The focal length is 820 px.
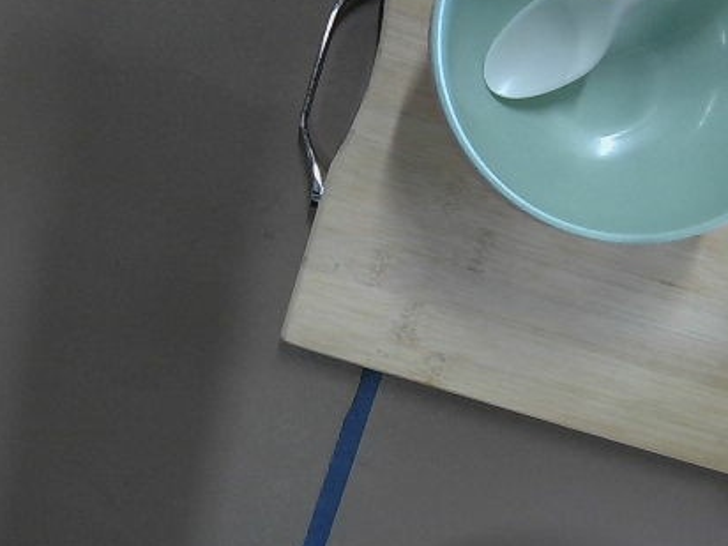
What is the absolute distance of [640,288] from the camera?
350 mm

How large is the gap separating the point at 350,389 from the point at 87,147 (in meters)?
0.15

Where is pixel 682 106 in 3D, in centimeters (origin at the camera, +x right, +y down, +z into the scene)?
(12.4, -6.5, 31.3)

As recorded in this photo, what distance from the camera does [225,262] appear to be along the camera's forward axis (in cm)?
35.7

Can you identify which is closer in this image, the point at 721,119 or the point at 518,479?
the point at 721,119

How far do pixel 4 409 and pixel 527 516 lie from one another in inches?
9.30

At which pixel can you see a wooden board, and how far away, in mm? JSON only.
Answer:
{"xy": [495, 313], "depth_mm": 351}

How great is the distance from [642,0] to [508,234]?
0.11 metres

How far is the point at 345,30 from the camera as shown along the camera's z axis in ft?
1.13

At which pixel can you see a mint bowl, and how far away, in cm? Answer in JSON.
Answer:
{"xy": [635, 83], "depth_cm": 32.0}

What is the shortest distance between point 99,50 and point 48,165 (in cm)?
5.4

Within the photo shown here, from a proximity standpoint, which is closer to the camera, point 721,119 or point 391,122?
point 721,119

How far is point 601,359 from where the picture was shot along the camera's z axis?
354 millimetres

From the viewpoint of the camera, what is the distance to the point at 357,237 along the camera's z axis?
0.35 meters

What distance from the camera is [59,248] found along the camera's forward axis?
0.36 metres

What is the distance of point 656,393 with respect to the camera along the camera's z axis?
14.03 inches

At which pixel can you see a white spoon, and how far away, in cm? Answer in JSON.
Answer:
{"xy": [568, 37], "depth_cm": 30.1}

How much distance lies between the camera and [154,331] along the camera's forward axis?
36.1cm

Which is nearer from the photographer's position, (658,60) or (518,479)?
(658,60)

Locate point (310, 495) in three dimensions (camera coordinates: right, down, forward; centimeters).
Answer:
(-2.4, 9.9, 36.9)
